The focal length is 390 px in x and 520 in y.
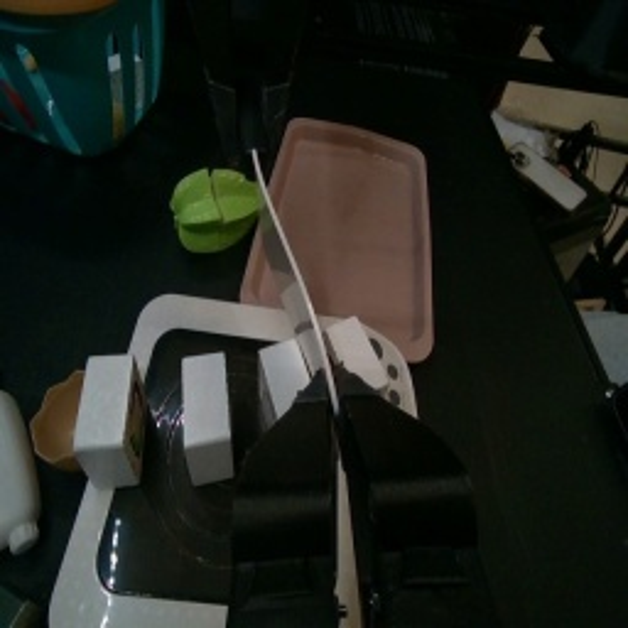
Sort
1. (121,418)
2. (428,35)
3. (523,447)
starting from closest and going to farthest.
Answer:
(121,418), (523,447), (428,35)

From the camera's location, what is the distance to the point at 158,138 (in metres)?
0.37

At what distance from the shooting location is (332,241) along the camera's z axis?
33.0 cm

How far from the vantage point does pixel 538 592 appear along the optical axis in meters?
0.22

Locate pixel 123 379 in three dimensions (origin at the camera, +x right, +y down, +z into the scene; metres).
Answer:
(-0.099, 0.024, 0.198)

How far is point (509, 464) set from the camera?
255 millimetres

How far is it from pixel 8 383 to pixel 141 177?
165 mm

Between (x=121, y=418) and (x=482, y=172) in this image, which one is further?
(x=482, y=172)

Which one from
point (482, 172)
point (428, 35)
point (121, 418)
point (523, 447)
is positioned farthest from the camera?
point (428, 35)

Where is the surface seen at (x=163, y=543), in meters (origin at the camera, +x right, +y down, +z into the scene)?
(-0.079, 0.089, 0.199)

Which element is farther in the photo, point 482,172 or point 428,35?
point 428,35

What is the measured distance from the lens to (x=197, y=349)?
0.26 metres

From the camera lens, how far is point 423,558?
7.0 cm

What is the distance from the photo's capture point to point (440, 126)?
1.492 feet

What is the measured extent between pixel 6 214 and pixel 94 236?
2.73 inches

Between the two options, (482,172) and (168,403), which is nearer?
(168,403)

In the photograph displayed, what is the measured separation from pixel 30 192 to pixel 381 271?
29.2 cm

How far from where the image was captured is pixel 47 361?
0.24 m

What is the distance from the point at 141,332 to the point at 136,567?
0.352ft

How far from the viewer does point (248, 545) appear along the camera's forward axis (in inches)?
2.76

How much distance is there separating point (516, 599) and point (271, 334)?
18.8 cm

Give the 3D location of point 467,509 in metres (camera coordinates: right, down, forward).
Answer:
(0.028, 0.026, 0.070)
